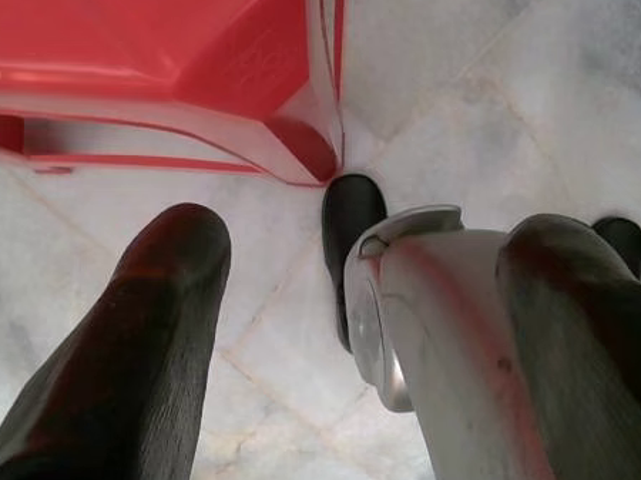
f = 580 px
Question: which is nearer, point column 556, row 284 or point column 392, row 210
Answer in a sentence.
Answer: For point column 556, row 284 versus point column 392, row 210, closer to the camera is point column 556, row 284.

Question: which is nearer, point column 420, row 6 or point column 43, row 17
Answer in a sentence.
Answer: For point column 420, row 6 versus point column 43, row 17, closer to the camera is point column 43, row 17.

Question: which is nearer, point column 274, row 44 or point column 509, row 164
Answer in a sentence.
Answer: For point column 274, row 44 versus point column 509, row 164, closer to the camera is point column 274, row 44.

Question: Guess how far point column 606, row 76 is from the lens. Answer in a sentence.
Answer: Point column 606, row 76 appears at a camera distance of 0.607 m.

